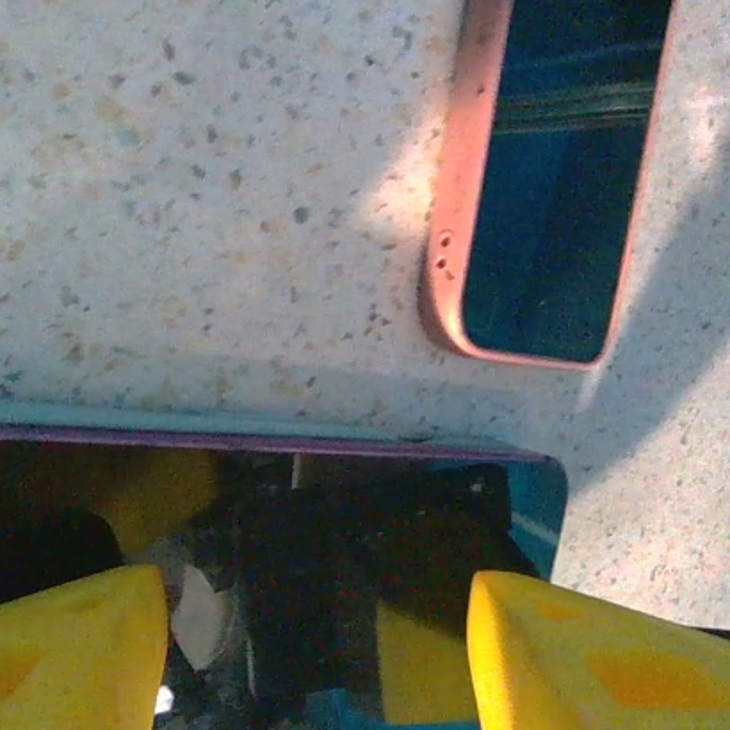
Could you tell me the side and height adjustment to line the gripper up with the phone near column 568, row 8 in cm? -> 5.6 centimetres to the right and 7.2 centimetres up, roughly.
How far forward must the end effector still travel before its fingertips draw level with the phone near column 568, row 8 in cm? -> Roughly 10.6 centimetres.
